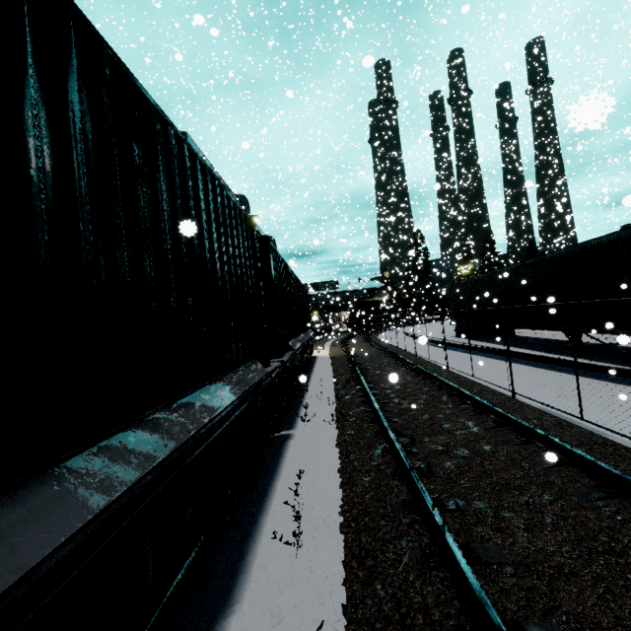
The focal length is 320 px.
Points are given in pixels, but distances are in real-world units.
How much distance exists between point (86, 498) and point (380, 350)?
17742 mm

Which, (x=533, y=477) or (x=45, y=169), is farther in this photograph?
(x=533, y=477)

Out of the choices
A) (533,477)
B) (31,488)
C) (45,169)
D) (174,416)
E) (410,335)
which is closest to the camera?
(31,488)

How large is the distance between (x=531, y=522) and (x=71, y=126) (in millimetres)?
4763

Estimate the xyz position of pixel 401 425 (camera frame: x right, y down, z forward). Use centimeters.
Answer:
(165, 211, 605)

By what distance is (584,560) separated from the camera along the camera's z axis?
258cm

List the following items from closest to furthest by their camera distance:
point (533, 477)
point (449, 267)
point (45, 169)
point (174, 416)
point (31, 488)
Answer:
point (31, 488), point (45, 169), point (174, 416), point (533, 477), point (449, 267)

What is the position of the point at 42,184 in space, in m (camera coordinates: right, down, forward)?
(-1.26, -0.61, 1.46)

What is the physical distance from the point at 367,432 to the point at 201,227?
4560 millimetres

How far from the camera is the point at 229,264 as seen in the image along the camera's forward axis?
412 centimetres

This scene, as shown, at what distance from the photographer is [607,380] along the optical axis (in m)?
9.29

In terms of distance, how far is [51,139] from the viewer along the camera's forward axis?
1.56 metres

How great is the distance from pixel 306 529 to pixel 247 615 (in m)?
1.08

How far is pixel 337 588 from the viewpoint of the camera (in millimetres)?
2660

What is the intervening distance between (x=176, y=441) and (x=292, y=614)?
1668 millimetres

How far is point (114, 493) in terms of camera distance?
144 cm

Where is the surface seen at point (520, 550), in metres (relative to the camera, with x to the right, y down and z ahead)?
(1.79, 2.05, 2.75)

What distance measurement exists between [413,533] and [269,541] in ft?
4.66

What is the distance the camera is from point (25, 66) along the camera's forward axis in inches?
55.7

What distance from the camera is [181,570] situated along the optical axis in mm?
2635

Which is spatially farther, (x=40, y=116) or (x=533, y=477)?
(x=533, y=477)

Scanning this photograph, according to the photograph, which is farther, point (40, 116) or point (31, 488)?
point (40, 116)

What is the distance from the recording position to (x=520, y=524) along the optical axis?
3.08 meters
